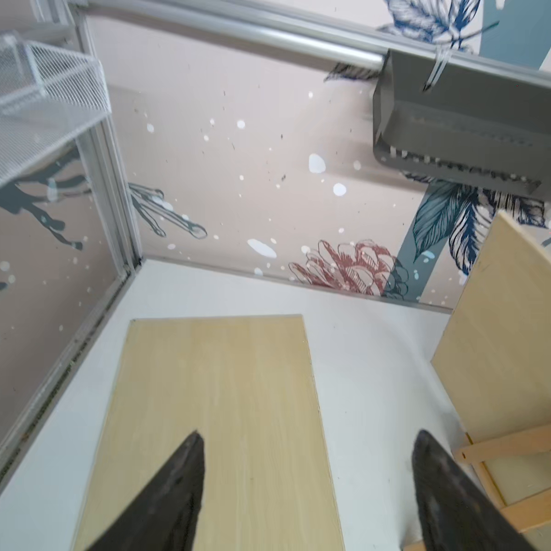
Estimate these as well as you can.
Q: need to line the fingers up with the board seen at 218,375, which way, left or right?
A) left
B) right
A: A
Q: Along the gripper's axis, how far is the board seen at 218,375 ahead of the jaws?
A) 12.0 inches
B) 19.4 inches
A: A
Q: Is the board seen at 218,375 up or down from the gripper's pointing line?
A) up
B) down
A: B
